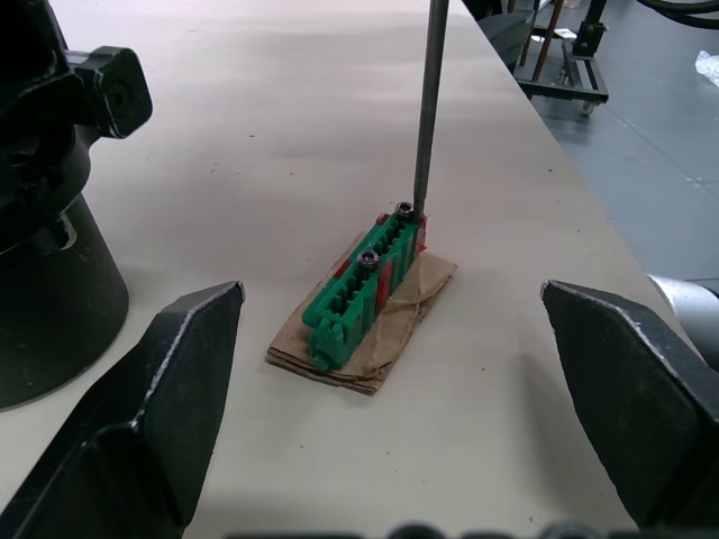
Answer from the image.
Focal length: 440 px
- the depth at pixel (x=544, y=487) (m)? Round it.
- 0.09 metres
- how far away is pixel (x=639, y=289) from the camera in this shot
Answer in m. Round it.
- 0.12 metres
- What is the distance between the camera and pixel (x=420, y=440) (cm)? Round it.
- 9 centimetres
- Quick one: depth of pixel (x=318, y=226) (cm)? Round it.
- 14 centimetres
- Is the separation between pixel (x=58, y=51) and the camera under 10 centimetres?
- yes
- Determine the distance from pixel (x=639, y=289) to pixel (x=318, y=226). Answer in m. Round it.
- 0.10 metres
